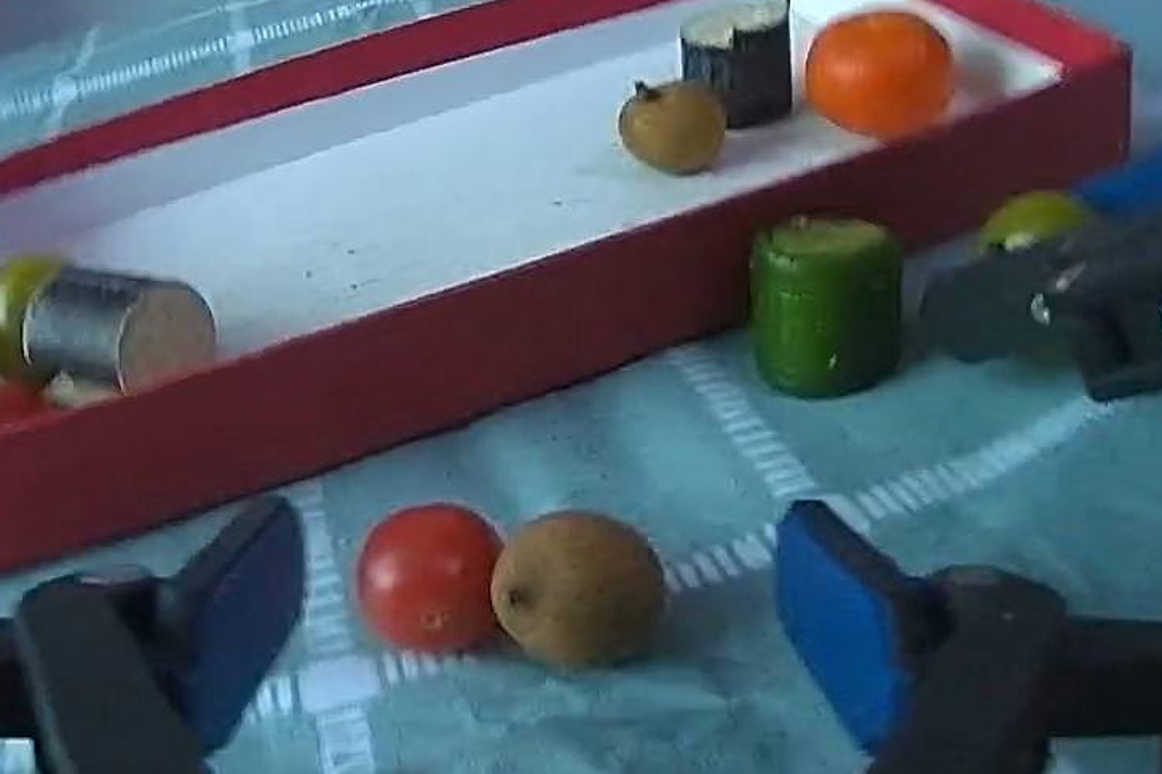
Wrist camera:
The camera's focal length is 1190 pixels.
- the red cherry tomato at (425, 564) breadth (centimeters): 2
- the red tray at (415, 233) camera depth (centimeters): 33
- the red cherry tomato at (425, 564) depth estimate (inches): 7
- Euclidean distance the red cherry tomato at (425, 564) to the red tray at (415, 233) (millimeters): 160
